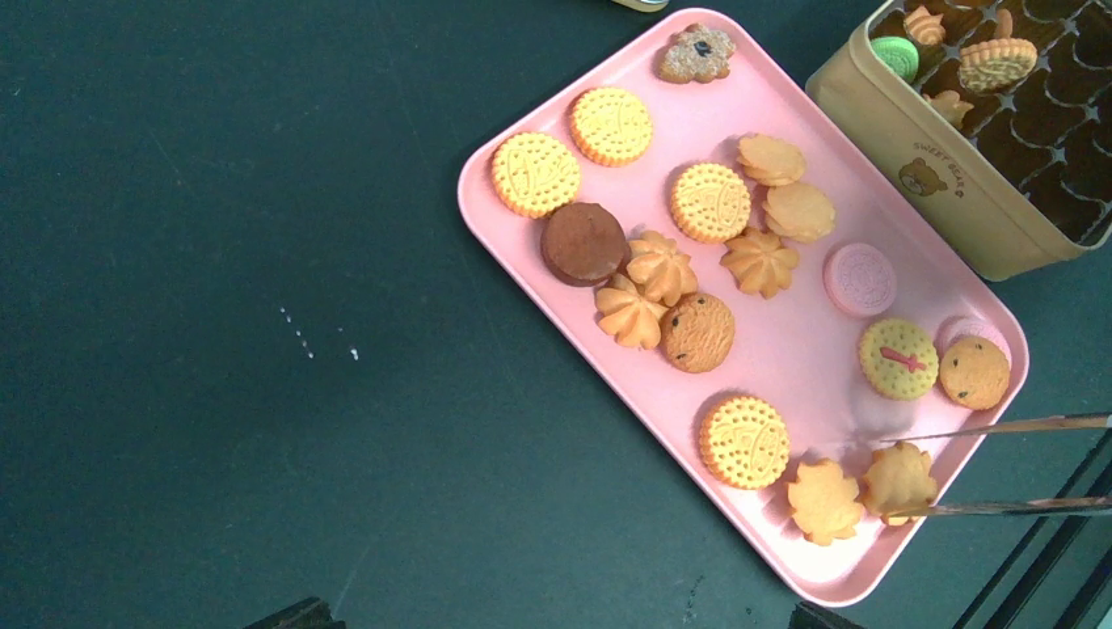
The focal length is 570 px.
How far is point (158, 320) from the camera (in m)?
0.27
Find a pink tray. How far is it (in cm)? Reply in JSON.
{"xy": [790, 366], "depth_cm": 31.8}
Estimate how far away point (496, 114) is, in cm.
32.3
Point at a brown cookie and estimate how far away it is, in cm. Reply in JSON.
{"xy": [696, 324], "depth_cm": 29.7}
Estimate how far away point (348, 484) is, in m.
0.27
